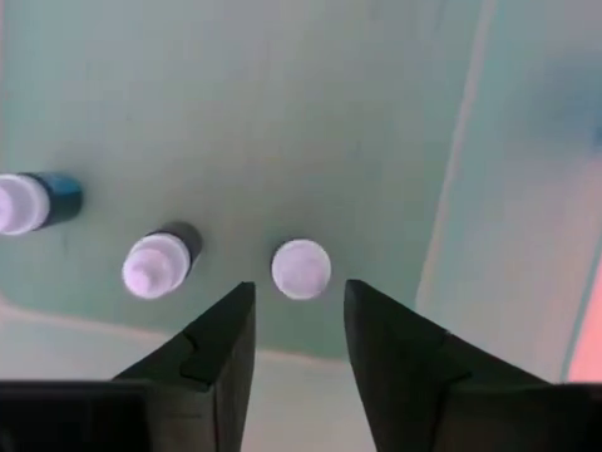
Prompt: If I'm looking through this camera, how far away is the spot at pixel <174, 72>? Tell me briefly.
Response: The spot at pixel <174, 72> sits about 14.2 centimeters away.

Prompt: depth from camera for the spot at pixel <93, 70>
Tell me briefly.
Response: Maybe 13.9 centimeters.

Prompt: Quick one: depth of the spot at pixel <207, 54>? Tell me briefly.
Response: 14.2 centimeters from the camera.

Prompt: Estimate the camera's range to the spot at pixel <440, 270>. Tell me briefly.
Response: 16.1 centimeters, roughly.

